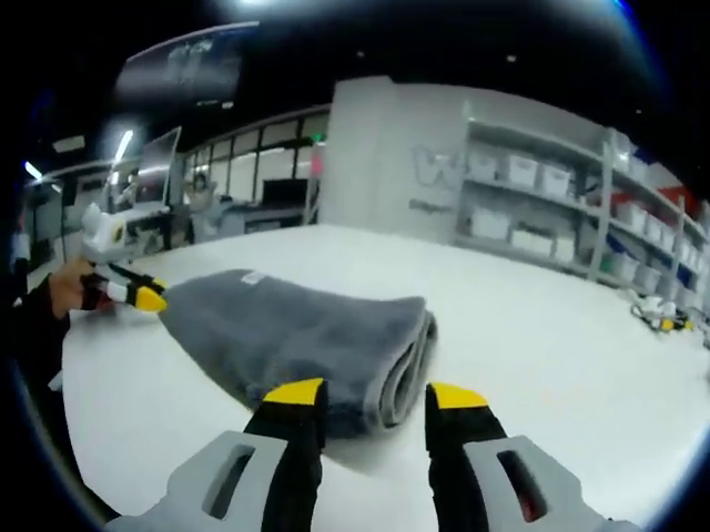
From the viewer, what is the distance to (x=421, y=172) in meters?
2.496

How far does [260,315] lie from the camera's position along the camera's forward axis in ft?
0.764

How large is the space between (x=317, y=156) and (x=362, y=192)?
2.394 feet

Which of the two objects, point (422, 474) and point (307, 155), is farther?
point (307, 155)

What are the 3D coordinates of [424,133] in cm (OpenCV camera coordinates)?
(61.7, -167.3, 233.9)

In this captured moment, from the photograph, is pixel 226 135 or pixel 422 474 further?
pixel 226 135

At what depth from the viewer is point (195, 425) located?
11.0cm

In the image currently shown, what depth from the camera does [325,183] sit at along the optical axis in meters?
2.795

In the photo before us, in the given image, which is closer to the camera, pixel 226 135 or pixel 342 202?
pixel 342 202

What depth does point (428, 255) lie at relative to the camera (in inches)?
29.70

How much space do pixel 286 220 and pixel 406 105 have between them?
2.023 meters

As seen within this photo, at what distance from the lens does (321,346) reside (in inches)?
7.83

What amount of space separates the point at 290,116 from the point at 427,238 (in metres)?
3.173

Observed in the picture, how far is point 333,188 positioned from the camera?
2793 millimetres

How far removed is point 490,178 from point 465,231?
0.618 metres

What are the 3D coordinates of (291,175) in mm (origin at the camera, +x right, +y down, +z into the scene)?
(-1410, -1782, 3713)

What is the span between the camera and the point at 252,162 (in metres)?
3.897

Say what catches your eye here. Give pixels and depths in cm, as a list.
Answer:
- towel (288,327): 22.3 cm
